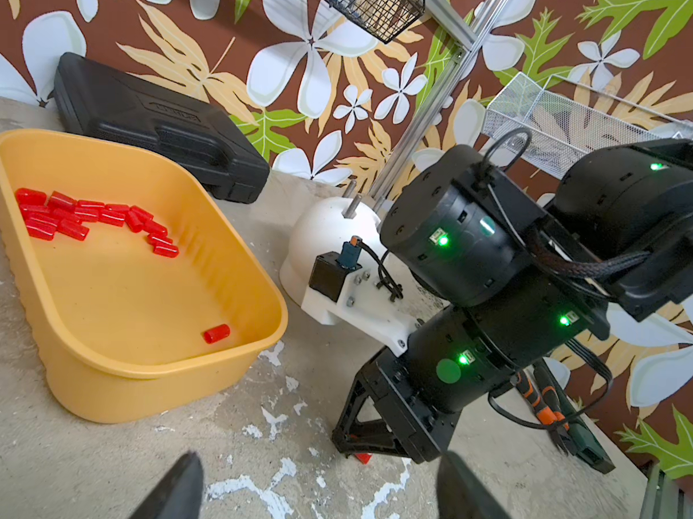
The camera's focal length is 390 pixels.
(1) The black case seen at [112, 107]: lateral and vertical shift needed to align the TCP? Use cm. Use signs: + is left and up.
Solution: 23.1, 3.5
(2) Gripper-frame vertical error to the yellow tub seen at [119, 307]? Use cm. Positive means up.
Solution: -8.3
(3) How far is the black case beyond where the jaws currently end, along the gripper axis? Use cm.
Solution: 38.3
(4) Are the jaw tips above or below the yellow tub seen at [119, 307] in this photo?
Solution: below
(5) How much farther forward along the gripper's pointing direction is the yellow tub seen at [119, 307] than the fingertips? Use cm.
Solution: 19.3
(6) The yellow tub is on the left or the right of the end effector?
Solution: left
